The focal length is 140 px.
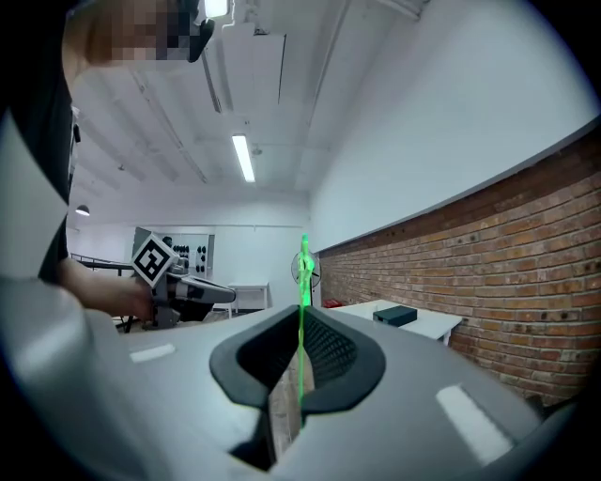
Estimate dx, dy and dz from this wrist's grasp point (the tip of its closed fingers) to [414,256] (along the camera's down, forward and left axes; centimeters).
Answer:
(9.0, 80.4, -86.4)

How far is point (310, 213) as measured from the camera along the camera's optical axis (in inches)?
145.92

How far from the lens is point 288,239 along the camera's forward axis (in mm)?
3513

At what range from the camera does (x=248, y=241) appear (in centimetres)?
336.0

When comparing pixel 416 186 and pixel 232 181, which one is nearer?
pixel 416 186

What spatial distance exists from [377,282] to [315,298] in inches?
88.01

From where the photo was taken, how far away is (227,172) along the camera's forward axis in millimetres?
3199

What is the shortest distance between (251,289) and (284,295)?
0.789 metres

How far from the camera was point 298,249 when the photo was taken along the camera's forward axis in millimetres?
3501

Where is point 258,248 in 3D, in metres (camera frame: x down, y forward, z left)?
(0.251, 3.369, 1.060)

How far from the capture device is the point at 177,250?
3.307 metres

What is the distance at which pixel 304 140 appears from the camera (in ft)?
7.188

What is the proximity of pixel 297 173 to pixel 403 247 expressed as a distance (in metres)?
2.675

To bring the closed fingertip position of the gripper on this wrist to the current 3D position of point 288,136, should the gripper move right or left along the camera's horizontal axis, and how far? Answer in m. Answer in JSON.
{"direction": "left", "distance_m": 0.229}

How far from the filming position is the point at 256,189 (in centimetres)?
362.1

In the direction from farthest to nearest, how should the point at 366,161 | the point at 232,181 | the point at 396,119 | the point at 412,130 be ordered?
1. the point at 232,181
2. the point at 366,161
3. the point at 396,119
4. the point at 412,130

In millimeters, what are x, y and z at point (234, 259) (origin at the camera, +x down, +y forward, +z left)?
(524, 3228, 1646)

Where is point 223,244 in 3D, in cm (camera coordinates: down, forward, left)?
(16.2, 326.0, 194.2)

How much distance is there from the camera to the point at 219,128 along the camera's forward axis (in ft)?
6.220

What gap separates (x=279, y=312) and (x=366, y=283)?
1692mm

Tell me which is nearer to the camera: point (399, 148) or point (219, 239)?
point (399, 148)

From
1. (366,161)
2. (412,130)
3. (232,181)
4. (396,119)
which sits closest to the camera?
(412,130)

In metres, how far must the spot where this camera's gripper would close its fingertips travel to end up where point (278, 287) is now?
3.399

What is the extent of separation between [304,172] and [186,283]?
3.150 m

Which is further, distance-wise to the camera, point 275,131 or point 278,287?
point 278,287

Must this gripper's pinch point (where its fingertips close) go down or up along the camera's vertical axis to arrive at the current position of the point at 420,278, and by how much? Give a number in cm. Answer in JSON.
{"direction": "down", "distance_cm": 24.4}

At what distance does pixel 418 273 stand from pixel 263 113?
2763mm
